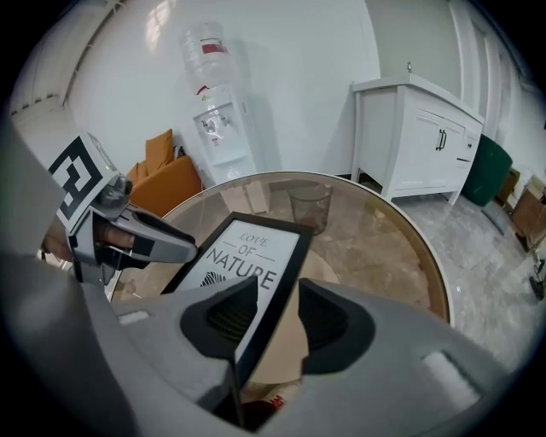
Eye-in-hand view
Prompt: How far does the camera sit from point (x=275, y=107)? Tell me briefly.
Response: Estimated at 76.0 cm.

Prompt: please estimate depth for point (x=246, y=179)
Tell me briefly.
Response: Point (x=246, y=179) sits about 40.8 cm away.

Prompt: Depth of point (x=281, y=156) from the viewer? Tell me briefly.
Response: It's 100.6 cm away.

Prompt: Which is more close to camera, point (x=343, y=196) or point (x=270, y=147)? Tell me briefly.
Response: I'd say point (x=343, y=196).

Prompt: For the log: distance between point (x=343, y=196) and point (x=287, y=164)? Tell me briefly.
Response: Close to 85.3 cm.

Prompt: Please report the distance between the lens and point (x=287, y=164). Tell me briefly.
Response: Approximately 104.7 cm.

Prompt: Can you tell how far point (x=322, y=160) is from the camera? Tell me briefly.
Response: About 100.3 cm from the camera.

